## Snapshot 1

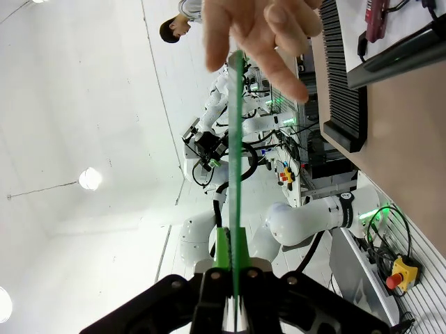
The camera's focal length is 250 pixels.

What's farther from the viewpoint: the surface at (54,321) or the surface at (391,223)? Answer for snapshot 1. the surface at (54,321)
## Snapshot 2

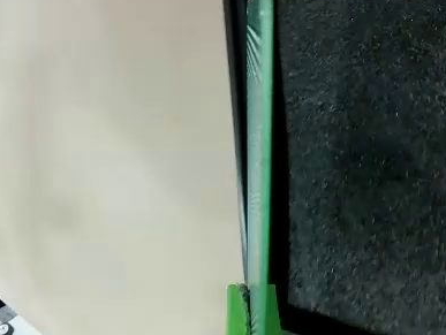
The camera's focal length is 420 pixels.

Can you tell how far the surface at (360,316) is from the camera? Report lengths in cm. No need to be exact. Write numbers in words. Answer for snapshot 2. nineteen centimetres
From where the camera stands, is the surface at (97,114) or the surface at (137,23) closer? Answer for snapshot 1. the surface at (137,23)
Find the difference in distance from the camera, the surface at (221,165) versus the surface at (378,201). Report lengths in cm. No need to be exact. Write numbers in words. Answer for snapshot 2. six centimetres
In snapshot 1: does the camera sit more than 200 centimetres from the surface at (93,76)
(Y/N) Y
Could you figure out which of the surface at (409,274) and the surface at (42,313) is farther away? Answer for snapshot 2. the surface at (42,313)
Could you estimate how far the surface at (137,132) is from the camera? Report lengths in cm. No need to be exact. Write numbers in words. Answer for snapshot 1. four hundred ninety-four centimetres
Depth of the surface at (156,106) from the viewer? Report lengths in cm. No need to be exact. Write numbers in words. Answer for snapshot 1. four hundred seventy centimetres
